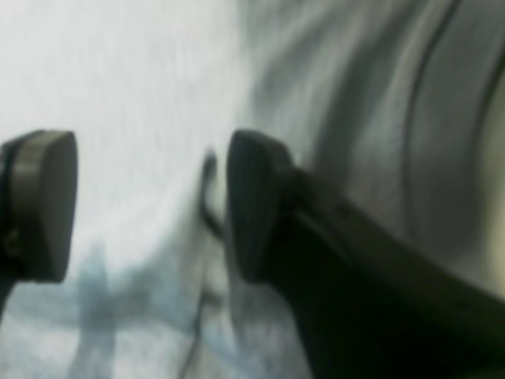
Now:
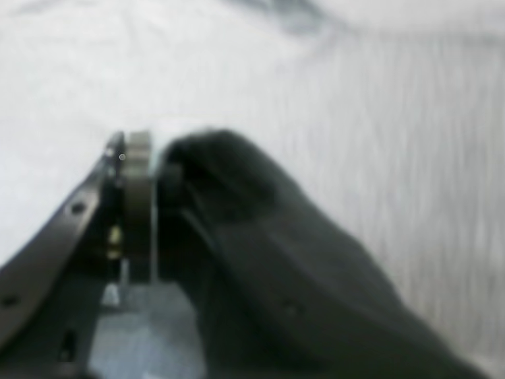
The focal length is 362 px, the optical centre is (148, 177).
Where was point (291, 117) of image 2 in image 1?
[44, 41]
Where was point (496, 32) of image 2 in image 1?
out of view
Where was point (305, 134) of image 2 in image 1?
[56, 49]
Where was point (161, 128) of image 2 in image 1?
out of view
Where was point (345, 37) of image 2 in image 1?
out of view
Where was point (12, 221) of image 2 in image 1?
out of view
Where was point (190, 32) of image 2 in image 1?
out of view
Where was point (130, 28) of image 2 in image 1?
out of view
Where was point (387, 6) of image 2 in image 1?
out of view
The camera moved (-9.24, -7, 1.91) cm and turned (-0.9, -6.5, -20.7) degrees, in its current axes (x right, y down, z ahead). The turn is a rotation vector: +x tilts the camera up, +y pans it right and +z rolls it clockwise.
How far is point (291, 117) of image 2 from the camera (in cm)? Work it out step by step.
Same point in image 1: (44, 41)
Lens distortion: small
With the camera's turn undone = (44, 41) rotated by (0.9, 6.5, 20.7) degrees = (140, 17)
Disparity in x = 140 - 291 = -151 px
Pixels from centre = 140 - 148 = -8 px
Depth = (focal length * move right - pixels from centre * move ahead) / disparity = (362 * (-9.24) - (-8) * 1.91) / (-151) = (-3344.88 - (-15.28)) / (-151) = -3329.6 / (-151) = 22.1 cm
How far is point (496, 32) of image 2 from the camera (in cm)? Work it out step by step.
Same point in image 1: out of view, so can't triangulate
Depth ≈ 18.7 cm
